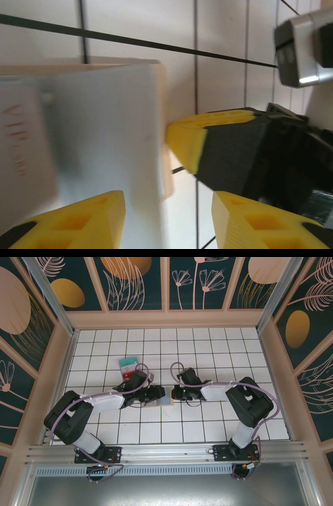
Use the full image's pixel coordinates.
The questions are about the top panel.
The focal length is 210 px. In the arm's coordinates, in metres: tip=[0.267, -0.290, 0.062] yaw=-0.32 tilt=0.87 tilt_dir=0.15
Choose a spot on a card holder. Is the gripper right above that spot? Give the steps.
Card holder: pixel (104, 135)
Where the gripper would land: (115, 177)
Gap right in the picture ≈ -0.007 m
Gap up in the picture ≈ 0.026 m
Picture right, in the arm's axes = (cos(yaw), sin(yaw)) = (cos(-0.32), sin(-0.32)) = (0.949, -0.315)
Picture up, in the arm's axes = (-sin(yaw), cos(yaw)) = (0.315, 0.949)
Move = gap right × picture right + gap up × picture up = -0.007 × (0.949, -0.315) + 0.026 × (0.315, 0.949) = (0.002, 0.027) m
New position = tip + move = (0.267, -0.290) + (0.002, 0.027) = (0.269, -0.263) m
Distance to move = √(0.002² + 0.027²) = 0.027 m
Lined up (within 0.02 m)? 0.027 ≥ 0.02, so no
